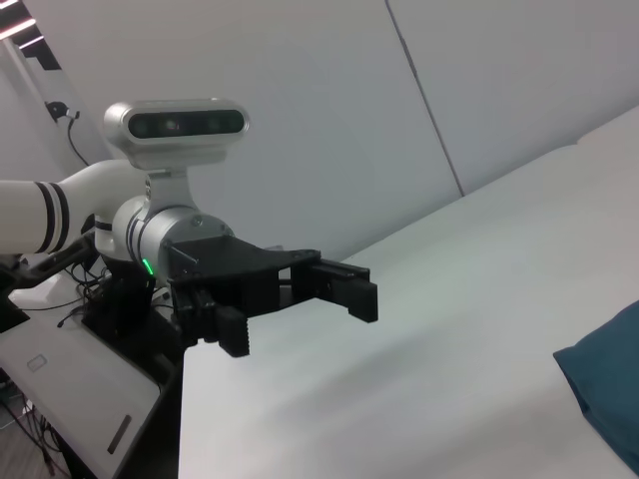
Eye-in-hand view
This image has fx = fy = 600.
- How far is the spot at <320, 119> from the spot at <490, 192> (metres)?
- That's roughly 0.249 m.
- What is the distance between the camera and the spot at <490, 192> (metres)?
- It's about 0.822 m away.
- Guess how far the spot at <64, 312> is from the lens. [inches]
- It's 53.5 in away.
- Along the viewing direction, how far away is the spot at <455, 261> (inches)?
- I'd say 26.4 in.
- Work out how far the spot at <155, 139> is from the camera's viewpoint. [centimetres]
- It's roughly 38.2 cm from the lens.
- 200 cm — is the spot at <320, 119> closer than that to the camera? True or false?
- True
